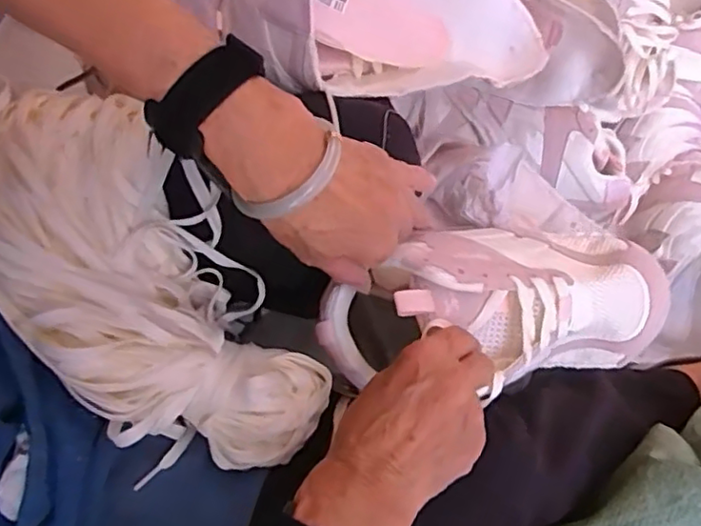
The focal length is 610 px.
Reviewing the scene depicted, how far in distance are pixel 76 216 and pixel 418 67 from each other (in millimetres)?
263

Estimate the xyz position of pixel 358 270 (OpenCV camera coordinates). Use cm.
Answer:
(0.5, 0.4, 38.1)

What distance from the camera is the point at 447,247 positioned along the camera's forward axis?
41.7 centimetres

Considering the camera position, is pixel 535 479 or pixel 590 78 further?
pixel 590 78

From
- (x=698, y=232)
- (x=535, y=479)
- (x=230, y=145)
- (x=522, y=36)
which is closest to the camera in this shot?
(x=230, y=145)

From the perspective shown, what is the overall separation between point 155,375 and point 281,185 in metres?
0.137

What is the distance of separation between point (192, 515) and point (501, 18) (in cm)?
43.8

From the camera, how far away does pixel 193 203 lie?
0.379 meters

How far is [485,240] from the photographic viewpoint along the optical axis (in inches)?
16.88

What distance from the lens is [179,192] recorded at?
15.00 inches

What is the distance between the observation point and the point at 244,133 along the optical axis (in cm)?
30.0

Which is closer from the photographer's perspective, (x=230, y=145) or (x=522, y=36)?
(x=230, y=145)

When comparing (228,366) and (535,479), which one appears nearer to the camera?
(228,366)

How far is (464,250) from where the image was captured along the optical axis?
0.417 metres

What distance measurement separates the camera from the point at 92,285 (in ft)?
1.181

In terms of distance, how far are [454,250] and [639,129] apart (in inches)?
17.47

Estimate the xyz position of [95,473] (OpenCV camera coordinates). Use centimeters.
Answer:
(-15.1, 12.5, 36.4)

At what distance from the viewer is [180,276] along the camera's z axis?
1.308ft

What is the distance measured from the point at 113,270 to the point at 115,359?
0.188ft

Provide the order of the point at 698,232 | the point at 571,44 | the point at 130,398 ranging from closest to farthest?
1. the point at 130,398
2. the point at 571,44
3. the point at 698,232

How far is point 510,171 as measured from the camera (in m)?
0.444

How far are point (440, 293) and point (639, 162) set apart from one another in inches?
17.92

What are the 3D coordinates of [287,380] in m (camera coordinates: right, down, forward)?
(-0.039, 0.073, 0.383)
